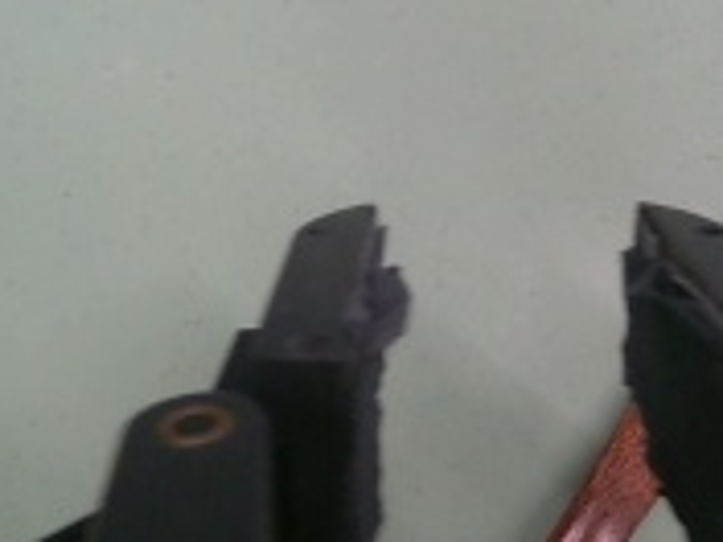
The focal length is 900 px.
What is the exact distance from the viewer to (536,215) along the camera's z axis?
0.499ft

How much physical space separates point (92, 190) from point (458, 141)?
0.211 feet

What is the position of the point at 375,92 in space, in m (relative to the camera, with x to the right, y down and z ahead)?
(0.003, -0.033, 0.162)

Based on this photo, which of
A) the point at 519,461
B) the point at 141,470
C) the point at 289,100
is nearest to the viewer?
the point at 141,470

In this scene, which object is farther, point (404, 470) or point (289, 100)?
point (289, 100)

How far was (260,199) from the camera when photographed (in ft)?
0.512

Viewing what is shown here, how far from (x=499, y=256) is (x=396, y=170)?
0.024 m

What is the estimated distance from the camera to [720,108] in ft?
0.516

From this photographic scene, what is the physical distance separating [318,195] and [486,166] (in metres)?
0.030

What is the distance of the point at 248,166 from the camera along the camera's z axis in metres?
0.159

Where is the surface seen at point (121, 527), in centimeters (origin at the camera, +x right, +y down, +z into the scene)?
(-1.6, 1.7, 6.1)

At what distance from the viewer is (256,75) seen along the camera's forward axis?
16.5 cm

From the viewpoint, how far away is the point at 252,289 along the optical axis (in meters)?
0.150

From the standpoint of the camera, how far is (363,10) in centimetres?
16.9

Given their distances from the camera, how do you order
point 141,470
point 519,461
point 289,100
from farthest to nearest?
point 289,100 > point 519,461 > point 141,470

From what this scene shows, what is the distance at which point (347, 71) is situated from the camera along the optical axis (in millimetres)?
164

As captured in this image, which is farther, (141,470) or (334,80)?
(334,80)

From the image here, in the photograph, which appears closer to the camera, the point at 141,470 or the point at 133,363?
the point at 141,470

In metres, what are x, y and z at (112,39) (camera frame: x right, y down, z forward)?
(-0.046, -0.044, 0.169)

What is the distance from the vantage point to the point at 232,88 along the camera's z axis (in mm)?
164
